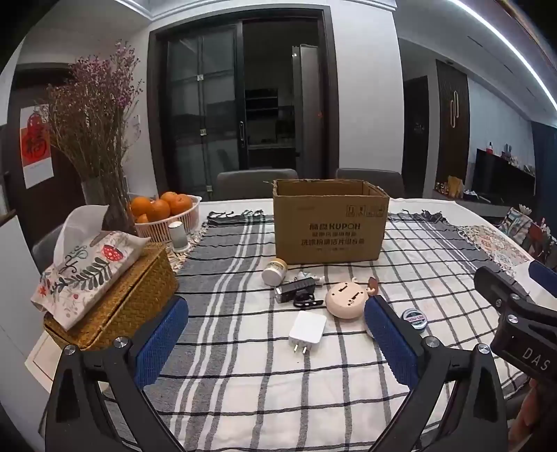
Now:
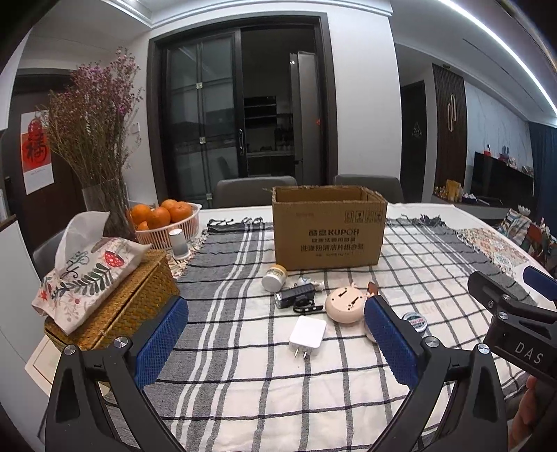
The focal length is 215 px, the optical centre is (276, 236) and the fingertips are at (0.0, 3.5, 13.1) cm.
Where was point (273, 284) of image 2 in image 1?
[273, 278]
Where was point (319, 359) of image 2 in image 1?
[318, 355]
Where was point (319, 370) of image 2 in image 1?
[319, 366]
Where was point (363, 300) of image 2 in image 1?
[364, 295]
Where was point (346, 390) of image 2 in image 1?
[345, 387]
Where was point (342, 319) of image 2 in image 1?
[342, 314]
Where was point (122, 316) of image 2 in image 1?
[121, 310]
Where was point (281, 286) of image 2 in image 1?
[281, 280]
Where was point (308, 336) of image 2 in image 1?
[308, 332]
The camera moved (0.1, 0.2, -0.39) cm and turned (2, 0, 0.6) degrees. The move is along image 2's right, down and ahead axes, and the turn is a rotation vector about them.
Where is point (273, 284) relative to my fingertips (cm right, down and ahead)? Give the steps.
Match in image 1: (273, 278)
Lens distortion: small
With the camera's turn undone = (273, 278) rotated by (-2, 0, -0.6) degrees = (273, 286)
Shift in y = 286 - 284 = 2 px, too small to triangulate
Depth ~ 38.4 cm
Right of the camera ~ -0.6 cm
Down from the camera ~ 8.8 cm
From the fingertips = (right, down, depth) - fingertips = (-0.6, 8.8, 38.4) - (0.0, 3.5, 13.1) = (-0.6, 5.3, 25.3) cm
Between the fingers? no
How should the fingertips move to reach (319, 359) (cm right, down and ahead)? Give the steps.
Match in image 1: (318, 355)
Lens distortion: too large to triangulate
Depth ~ 25.6 cm
Right of the camera ~ 5.9 cm
Down from the camera ~ 17.0 cm
From the fingertips = (right, down, depth) - fingertips = (5.9, 17.0, 25.6) - (0.0, 3.5, 13.1) = (5.9, 13.5, 12.5) cm
Between the fingers? no
